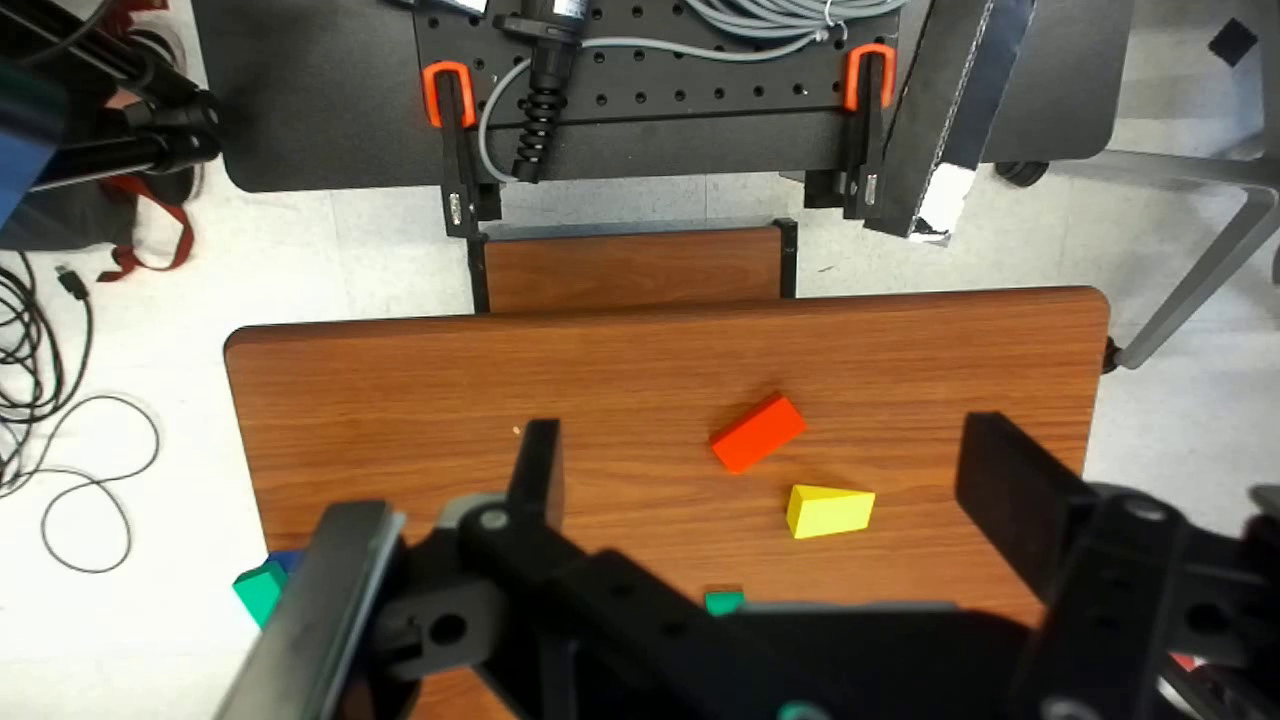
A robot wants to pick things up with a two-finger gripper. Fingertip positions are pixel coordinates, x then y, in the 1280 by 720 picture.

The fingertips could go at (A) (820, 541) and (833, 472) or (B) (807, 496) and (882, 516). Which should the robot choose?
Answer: A

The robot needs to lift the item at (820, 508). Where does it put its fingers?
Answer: [[827, 537], [834, 475]]

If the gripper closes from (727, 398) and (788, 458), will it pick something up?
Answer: Yes

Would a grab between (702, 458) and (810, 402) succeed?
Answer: Yes

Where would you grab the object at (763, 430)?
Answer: [[735, 404], [776, 456]]

